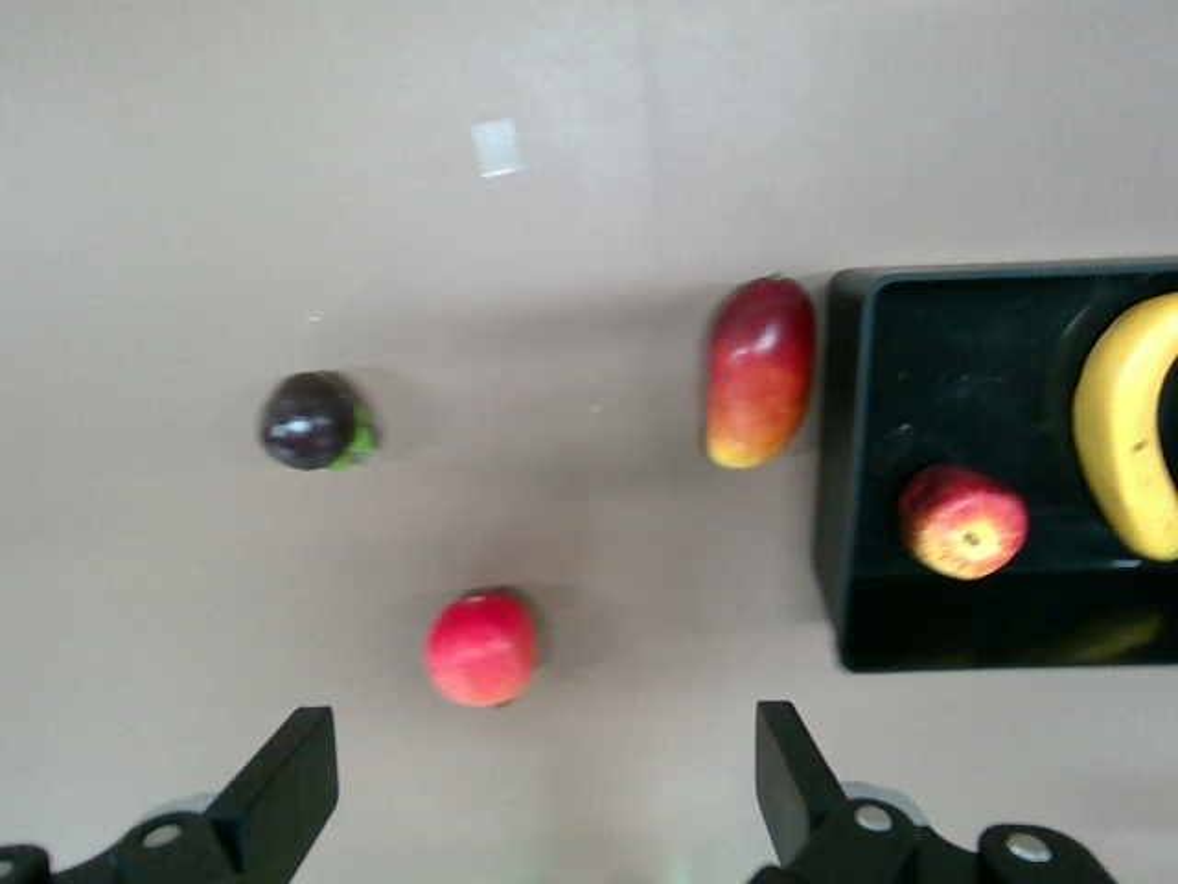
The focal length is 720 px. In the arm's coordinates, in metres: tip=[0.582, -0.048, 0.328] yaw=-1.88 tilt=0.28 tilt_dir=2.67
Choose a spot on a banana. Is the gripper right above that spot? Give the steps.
Banana: at (1118, 391)
Where the gripper would land: (599, 366)
Gap right in the picture ≈ 0.320 m
Gap up in the picture ≈ -0.012 m
Picture right, in the arm's axes = (cos(yaw), sin(yaw)) = (cos(-1.88), sin(-1.88)) = (-0.304, -0.953)
Picture up, in the arm's axes = (-sin(yaw), cos(yaw)) = (0.953, -0.304)
Move = gap right × picture right + gap up × picture up = 0.320 × (-0.304, -0.953) + (-0.012) × (0.953, -0.304) = (-0.109, -0.301) m
Target = tip + move = (0.582, -0.048) + (-0.109, -0.301) = (0.473, -0.349) m
Length of the move = √((-0.109)² + (-0.301)²) = 0.320 m
Lined up (within 0.02 m)? 0.320 ≥ 0.02, so no
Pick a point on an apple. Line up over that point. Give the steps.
Apple: at (963, 523)
Where the gripper would land: (599, 366)
Gap right in the picture ≈ 0.222 m
Gap up in the picture ≈ -0.084 m
Picture right, in the arm's axes = (cos(yaw), sin(yaw)) = (cos(-1.88), sin(-1.88)) = (-0.304, -0.953)
Picture up, in the arm's axes = (-sin(yaw), cos(yaw)) = (0.953, -0.304)
Move = gap right × picture right + gap up × picture up = 0.222 × (-0.304, -0.953) + (-0.084) × (0.953, -0.304) = (-0.148, -0.186) m
Target = tip + move = (0.582, -0.048) + (-0.148, -0.186) = (0.434, -0.234) m
Length of the move = √((-0.148)² + (-0.186)²) = 0.238 m
Lined up before moving (within 0.02 m)? 0.238 ≥ 0.02, so no
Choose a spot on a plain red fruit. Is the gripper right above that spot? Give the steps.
Plain red fruit: at (481, 649)
Where the gripper would land: (599, 366)
Gap right in the picture ≈ -0.082 m
Gap up in the picture ≈ -0.178 m
Picture right, in the arm's axes = (cos(yaw), sin(yaw)) = (cos(-1.88), sin(-1.88)) = (-0.304, -0.953)
Picture up, in the arm's axes = (-sin(yaw), cos(yaw)) = (0.953, -0.304)
Move = gap right × picture right + gap up × picture up = -0.082 × (-0.304, -0.953) + (-0.178) × (0.953, -0.304) = (-0.145, 0.132) m
Target = tip + move = (0.582, -0.048) + (-0.145, 0.132) = (0.437, 0.084) m
Length of the move = √((-0.145)² + 0.132²) = 0.196 m
Lined up (within 0.02 m)? 0.196 ≥ 0.02, so no
